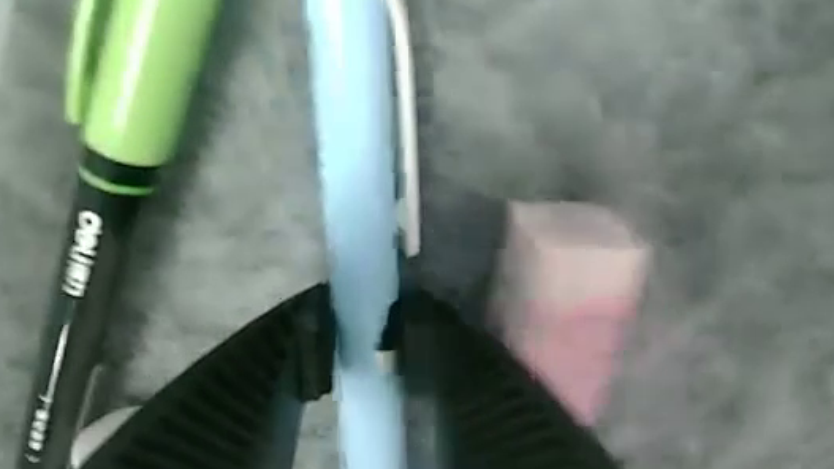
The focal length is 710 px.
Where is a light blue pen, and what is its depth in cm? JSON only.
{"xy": [353, 183], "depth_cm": 10.9}
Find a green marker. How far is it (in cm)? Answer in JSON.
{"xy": [138, 56], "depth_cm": 9.4}
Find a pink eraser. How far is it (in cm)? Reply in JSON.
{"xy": [565, 301], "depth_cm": 10.6}
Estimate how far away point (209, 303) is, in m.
0.124
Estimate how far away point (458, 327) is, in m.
0.115
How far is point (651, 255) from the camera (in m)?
0.118
